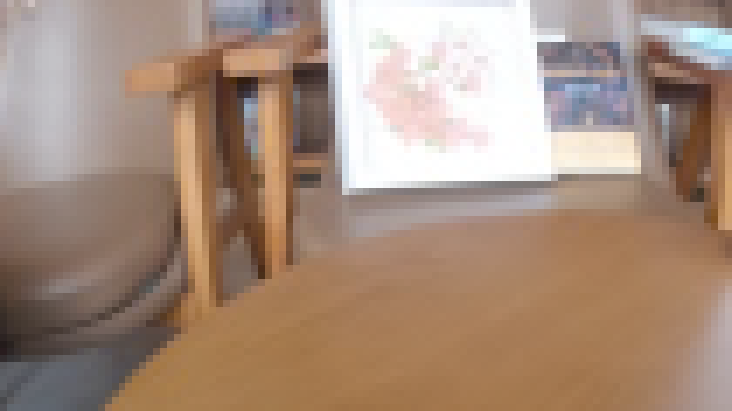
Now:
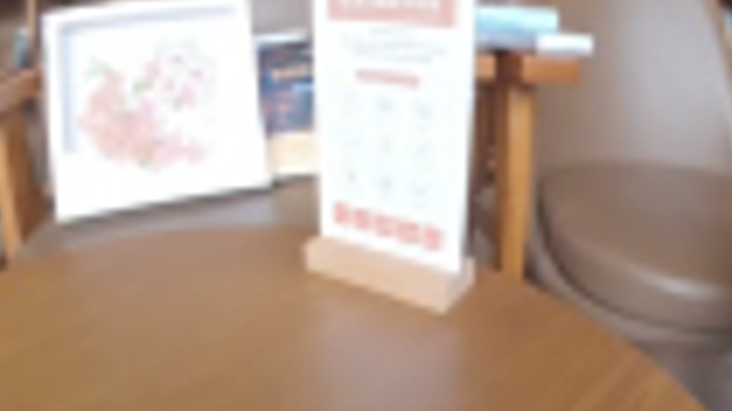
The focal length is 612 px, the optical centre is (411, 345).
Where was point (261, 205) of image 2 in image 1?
[545, 197]
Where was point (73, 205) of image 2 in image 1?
[360, 176]
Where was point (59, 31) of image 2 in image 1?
out of view
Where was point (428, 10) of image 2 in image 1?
out of view
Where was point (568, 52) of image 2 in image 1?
out of view
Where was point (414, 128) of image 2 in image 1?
out of view
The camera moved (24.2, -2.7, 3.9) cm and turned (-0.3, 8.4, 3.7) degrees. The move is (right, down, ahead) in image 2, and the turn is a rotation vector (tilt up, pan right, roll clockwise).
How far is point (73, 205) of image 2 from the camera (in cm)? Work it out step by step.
Same point in image 1: (360, 176)
Lens distortion: too large to triangulate
Depth by eye ≈ 66.5 cm
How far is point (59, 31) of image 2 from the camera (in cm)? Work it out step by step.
Same point in image 1: out of view, so can't triangulate
Depth by eye ≈ 60.4 cm
